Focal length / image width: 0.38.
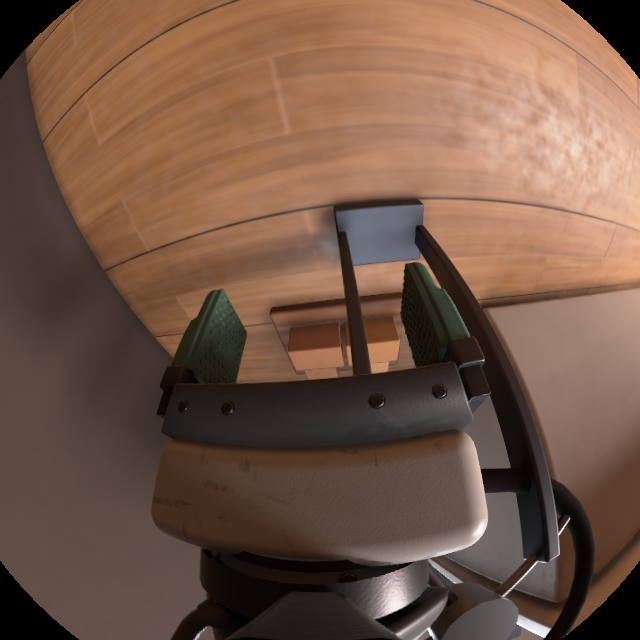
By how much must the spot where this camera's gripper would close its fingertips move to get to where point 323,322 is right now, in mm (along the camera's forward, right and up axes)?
(439, 10, -16)

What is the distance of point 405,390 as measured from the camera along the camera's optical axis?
0.061 metres

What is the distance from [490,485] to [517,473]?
0.028 meters

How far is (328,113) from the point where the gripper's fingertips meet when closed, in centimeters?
33.9

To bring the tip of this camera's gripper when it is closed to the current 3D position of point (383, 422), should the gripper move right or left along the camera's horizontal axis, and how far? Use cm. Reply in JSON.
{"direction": "right", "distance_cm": 1.8}

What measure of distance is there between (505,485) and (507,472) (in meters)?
0.011

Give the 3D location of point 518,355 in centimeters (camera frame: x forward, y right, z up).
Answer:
(41.8, 45.5, -8.1)

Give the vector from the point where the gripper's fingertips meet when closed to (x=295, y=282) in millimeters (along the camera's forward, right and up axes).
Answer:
(390, -51, 72)

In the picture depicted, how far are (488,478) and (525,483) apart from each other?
1.55 inches

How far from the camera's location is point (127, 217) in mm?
373

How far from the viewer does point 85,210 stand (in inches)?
13.13

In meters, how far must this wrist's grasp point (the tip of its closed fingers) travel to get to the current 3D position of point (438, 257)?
0.263

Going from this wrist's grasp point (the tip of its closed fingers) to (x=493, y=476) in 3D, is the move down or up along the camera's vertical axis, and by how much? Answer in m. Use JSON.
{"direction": "down", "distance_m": 0.133}

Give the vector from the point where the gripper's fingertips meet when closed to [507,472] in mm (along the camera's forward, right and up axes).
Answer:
(-6, 154, -133)

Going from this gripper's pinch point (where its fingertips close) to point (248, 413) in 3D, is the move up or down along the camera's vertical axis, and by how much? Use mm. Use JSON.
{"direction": "down", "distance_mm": 37}

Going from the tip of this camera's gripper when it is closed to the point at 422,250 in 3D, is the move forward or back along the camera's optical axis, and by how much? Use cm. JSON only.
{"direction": "forward", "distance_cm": 24.3}

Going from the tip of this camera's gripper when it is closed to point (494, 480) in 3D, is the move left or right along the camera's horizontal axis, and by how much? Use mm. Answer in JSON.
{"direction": "right", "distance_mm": 139}

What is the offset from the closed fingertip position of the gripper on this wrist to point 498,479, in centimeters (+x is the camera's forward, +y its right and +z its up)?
(-0.8, 14.3, -13.6)

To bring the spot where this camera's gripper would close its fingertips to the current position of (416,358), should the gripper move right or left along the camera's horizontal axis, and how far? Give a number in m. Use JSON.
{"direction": "right", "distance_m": 0.048}

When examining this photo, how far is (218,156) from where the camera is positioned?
1.040ft
